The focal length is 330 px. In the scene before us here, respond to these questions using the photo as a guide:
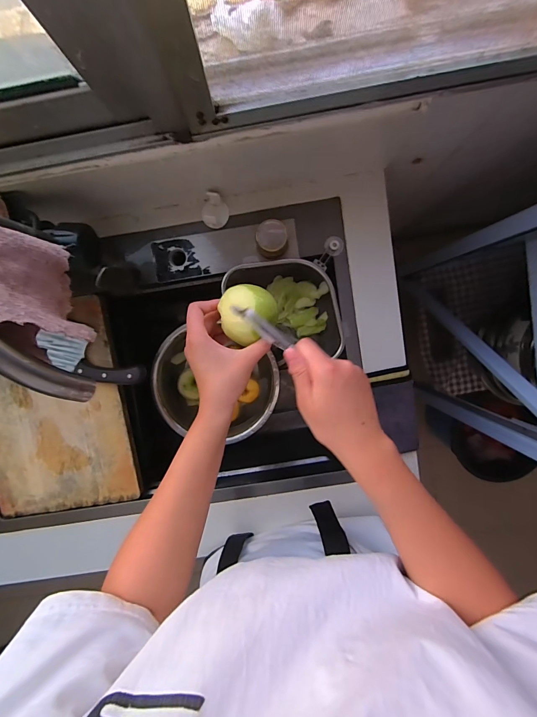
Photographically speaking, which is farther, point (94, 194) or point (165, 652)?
point (94, 194)

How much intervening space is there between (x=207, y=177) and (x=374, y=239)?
267mm

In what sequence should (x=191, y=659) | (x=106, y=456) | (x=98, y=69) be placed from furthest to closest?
(x=106, y=456), (x=98, y=69), (x=191, y=659)

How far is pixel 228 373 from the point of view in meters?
0.355

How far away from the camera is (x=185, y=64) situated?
0.255 meters

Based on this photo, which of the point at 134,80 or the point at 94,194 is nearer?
the point at 134,80

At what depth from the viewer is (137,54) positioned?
24.9cm

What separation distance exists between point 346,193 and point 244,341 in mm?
303

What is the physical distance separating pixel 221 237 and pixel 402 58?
25.83 inches

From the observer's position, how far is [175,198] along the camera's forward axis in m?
0.499

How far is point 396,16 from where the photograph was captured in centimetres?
35.3

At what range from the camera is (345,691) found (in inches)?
7.84

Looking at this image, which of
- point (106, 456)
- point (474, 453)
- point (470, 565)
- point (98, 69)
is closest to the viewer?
point (98, 69)

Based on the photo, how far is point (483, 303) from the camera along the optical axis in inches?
36.97

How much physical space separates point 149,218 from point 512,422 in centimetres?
77.0

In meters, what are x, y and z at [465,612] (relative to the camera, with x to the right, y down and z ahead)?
(0.174, 0.225, 0.290)

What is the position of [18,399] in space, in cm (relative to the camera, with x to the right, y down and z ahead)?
(-42.1, 7.0, 55.1)

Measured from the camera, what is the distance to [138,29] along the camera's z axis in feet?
0.748

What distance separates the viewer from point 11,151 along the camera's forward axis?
34.8 cm

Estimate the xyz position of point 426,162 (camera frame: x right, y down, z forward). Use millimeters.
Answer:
(256, -319, 531)

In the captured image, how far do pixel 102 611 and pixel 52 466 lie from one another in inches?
13.99

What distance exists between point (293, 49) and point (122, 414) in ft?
1.783

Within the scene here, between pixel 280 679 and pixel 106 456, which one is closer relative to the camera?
pixel 280 679
